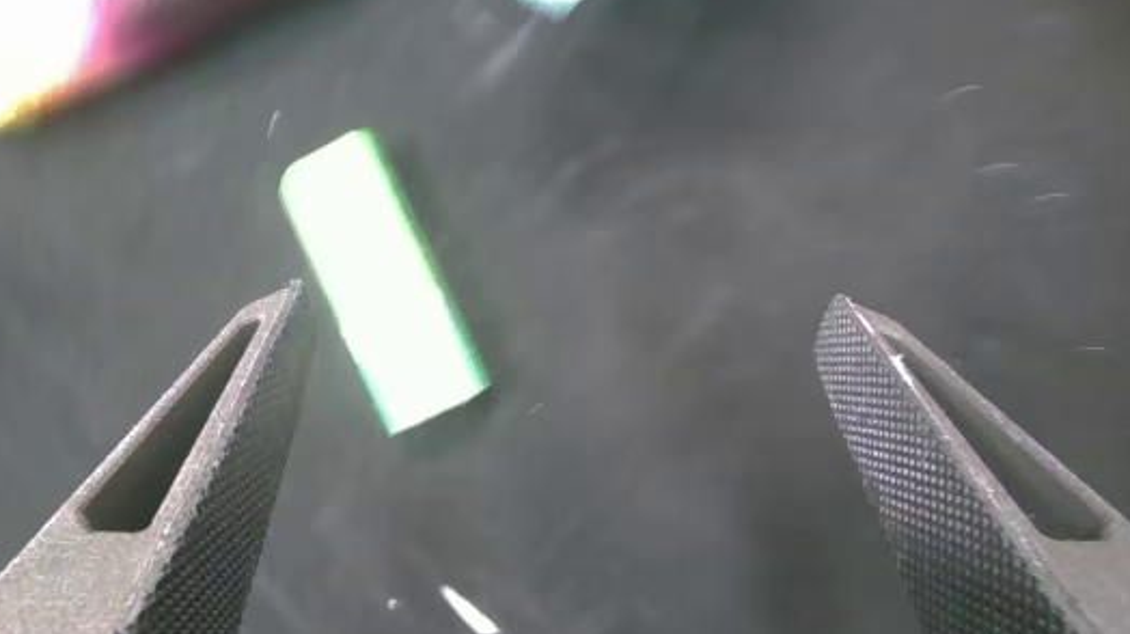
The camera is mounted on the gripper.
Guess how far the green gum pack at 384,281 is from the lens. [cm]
19.5 centimeters
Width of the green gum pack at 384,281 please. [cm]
3.1 centimeters
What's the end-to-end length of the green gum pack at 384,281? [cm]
8.2 centimeters
